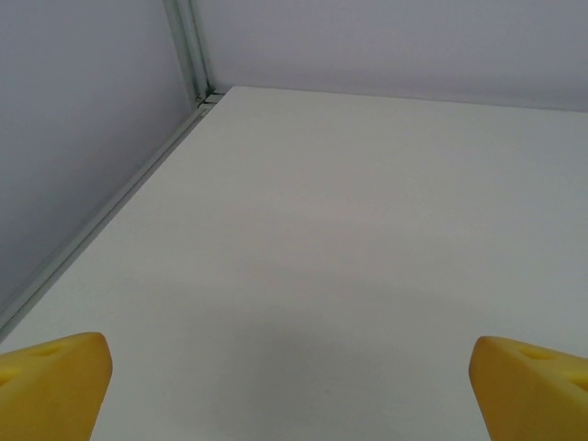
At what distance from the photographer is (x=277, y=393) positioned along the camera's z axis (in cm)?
22.3

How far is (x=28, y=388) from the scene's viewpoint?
0.07 metres

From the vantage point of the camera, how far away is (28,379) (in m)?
0.07

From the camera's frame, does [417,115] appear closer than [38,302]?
No

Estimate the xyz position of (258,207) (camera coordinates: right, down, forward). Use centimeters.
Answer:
(-3.0, -1.3, 34.0)

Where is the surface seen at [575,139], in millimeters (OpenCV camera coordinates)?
(304, -87, 380)

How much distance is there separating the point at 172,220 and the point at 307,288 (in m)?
0.15

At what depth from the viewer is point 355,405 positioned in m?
0.21

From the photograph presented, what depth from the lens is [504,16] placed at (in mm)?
414

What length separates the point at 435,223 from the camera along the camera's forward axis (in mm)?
312

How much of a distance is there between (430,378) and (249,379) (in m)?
0.11

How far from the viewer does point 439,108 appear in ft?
1.44

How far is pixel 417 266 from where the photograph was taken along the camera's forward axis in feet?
0.92

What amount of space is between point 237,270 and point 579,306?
0.818 feet

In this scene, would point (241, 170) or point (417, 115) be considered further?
point (417, 115)

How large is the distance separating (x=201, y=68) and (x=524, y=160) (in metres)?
0.43

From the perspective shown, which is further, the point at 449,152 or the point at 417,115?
the point at 417,115

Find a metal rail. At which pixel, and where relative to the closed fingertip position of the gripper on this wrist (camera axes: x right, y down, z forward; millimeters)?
(111,211), offset (-186, -44, 276)
